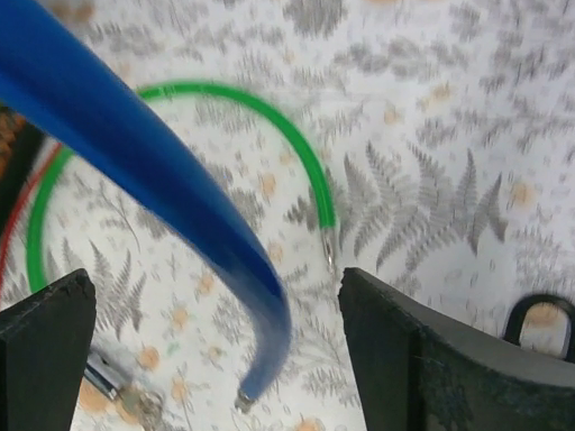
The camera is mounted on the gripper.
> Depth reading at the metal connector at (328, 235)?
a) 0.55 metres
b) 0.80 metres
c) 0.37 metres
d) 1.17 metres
c) 0.37 metres
